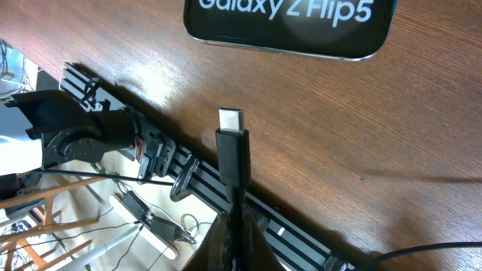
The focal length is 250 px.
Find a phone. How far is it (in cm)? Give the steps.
Pixel: (337, 29)
Endpoints: (187, 30), (388, 30)
Span in the image = 388 - 187 = 201 px
Physical span ≈ 6.8 cm
Distance = focal length * physical span / span in the image = 250 * 6.8 / 201 = 8.5 cm
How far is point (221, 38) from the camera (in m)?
0.089
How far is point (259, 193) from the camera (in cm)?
34.3
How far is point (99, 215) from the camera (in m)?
1.847
